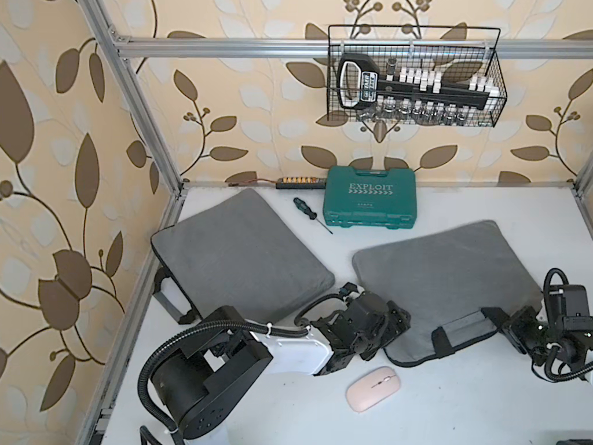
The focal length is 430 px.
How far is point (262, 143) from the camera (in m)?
1.160
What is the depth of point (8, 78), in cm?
68.7
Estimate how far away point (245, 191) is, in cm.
120.7
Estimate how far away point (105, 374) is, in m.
0.941
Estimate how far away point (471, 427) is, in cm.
82.1
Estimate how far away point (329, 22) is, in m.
0.898
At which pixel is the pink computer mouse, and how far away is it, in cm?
(372, 385), 85.2 cm
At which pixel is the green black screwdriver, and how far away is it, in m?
(298, 201), 1.175 m
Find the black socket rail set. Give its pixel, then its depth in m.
(358, 80), 0.860 m
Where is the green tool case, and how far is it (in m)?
(356, 197), 1.152 m
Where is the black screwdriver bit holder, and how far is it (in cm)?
(284, 181), 122.3 cm
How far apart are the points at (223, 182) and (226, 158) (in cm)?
11.0
